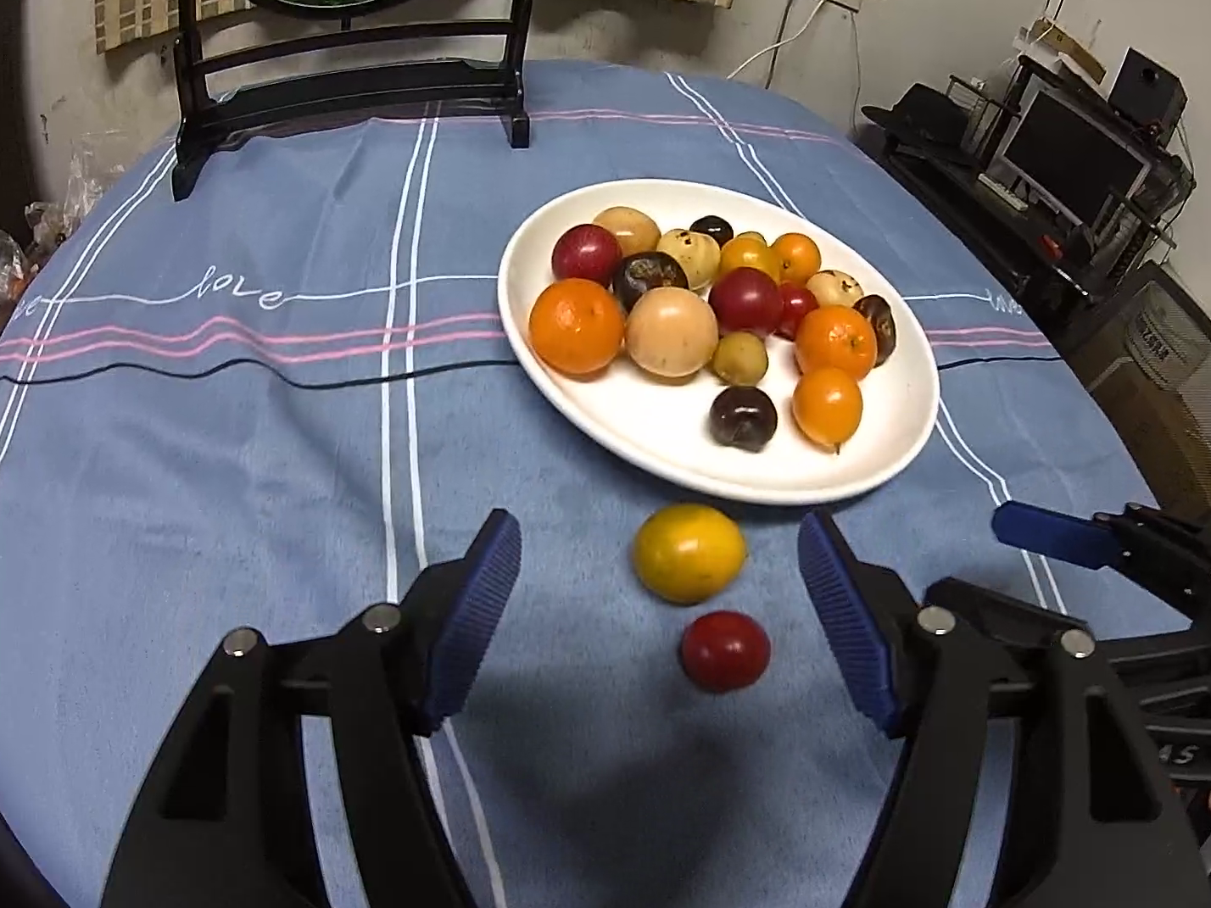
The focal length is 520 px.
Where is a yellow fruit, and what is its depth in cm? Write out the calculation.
Pixel: (688, 548)
Edge pixels: (655, 593), (719, 512)
Size in pixels = √((719 − 655)² + (593 − 512)²) = 103 px
Physical size ≈ 3.8 cm
Depth = focal length × physical size ÷ size in pixels = 520 × 3.8 ÷ 103 = 19.2 cm
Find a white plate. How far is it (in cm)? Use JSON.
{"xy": [650, 422], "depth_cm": 24.4}
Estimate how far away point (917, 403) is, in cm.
26.6
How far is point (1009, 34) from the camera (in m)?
1.063
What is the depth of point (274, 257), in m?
0.268
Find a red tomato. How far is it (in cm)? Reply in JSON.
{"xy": [725, 648], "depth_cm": 16.1}
